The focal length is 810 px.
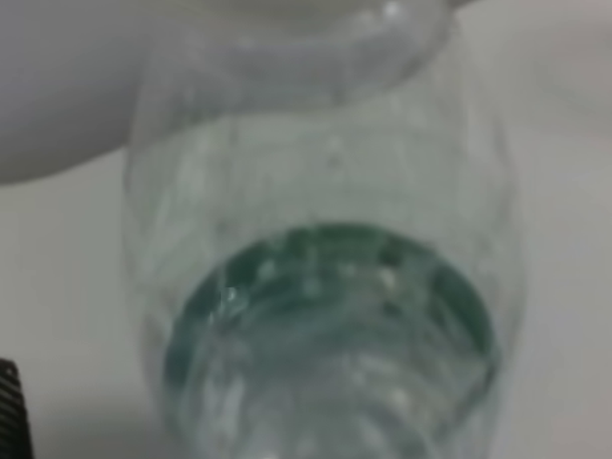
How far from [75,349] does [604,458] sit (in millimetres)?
112

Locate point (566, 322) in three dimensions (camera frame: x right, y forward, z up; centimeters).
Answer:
(5.8, 18.4, -2.1)

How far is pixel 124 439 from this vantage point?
16.4 centimetres

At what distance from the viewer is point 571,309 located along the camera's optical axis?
0.186 m

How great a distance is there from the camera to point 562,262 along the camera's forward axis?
197 mm

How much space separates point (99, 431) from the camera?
16.4 centimetres

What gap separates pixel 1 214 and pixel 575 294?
0.144m

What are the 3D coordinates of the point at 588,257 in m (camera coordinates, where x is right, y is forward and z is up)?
(0.068, 0.198, -0.007)

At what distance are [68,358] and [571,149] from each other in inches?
5.76

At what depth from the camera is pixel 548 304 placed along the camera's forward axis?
18.8 centimetres

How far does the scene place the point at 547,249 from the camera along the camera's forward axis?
0.661ft

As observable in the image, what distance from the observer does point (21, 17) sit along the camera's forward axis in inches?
9.98

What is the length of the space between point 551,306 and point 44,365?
11.4 centimetres

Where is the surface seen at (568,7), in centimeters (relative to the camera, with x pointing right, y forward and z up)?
(9.1, 28.4, 7.7)

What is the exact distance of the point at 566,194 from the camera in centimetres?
21.6

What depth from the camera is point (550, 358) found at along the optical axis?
17.7 centimetres
